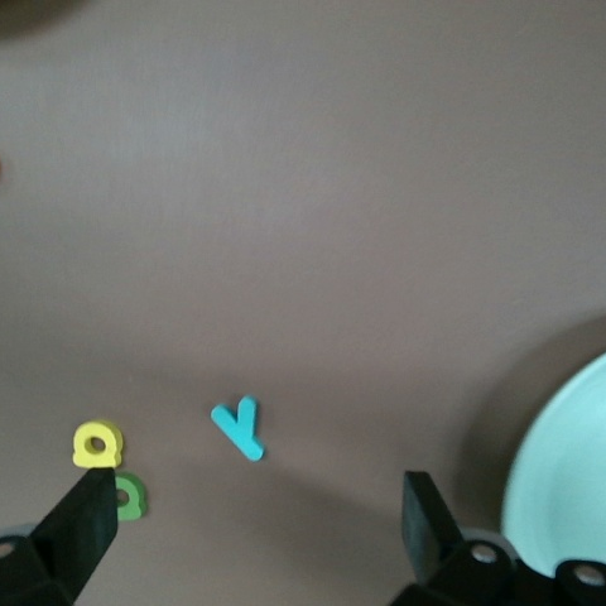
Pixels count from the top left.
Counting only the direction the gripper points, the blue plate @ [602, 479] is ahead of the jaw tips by 7.2 cm.
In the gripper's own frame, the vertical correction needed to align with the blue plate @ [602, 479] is 3.6 cm down.
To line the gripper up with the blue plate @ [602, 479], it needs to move 16.4 cm to the right.
